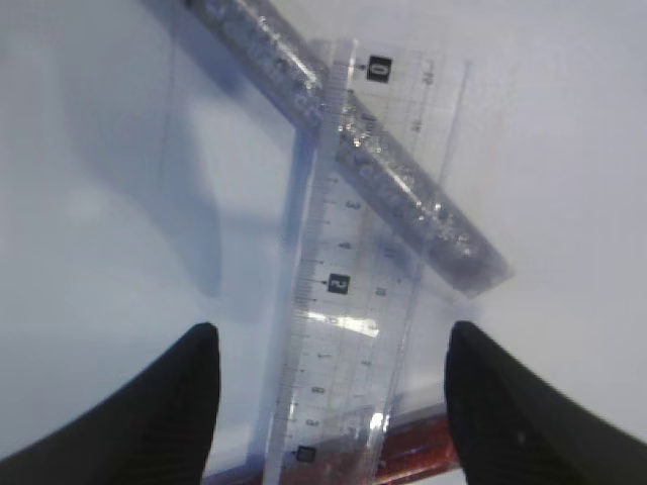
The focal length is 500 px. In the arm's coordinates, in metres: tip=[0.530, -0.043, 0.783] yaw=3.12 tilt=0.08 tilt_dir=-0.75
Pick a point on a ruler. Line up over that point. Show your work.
Ruler: at (358, 272)
Spot straight below the gripper: (336, 330)
Offset right in the image ~ 0.005 m
Offset up in the image ~ 0.016 m
Image right, in the arm's axes = (cos(yaw), sin(yaw)) = (cos(3.12), sin(3.12)) = (-1.000, 0.022)
Image up, in the arm's axes = (-sin(yaw), cos(yaw)) = (-0.022, -1.000)
Move = offset right * image right + offset up * image up = 0.005 * (-1.000, 0.022) + 0.016 * (-0.022, -1.000) = (-0.005, -0.016) m
New position = tip + move = (0.530, -0.043) + (-0.005, -0.016) = (0.525, -0.059) m
Length of the move = sqrt((-0.005)**2 + (-0.016)**2) = 0.017 m
Lined up before moving (within 0.02 m)? 0.017 < 0.02, so yes
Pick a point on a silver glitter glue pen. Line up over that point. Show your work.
Silver glitter glue pen: at (290, 75)
Spot straight below the gripper: (336, 330)
Offset right in the image ~ -0.011 m
Offset up in the image ~ 0.065 m
Image right, in the arm's axes = (cos(yaw), sin(yaw)) = (cos(3.12), sin(3.12)) = (-1.000, 0.022)
Image up, in the arm's axes = (-sin(yaw), cos(yaw)) = (-0.022, -1.000)
Move = offset right * image right + offset up * image up = -0.011 * (-1.000, 0.022) + 0.065 * (-0.022, -1.000) = (0.010, -0.065) m
New position = tip + move = (0.530, -0.043) + (0.010, -0.065) = (0.540, -0.108) m
Length of the move = sqrt(0.010**2 + (-0.065)**2) = 0.066 m
Lined up before moving (within 0.02 m)? 0.066 >= 0.02, so no
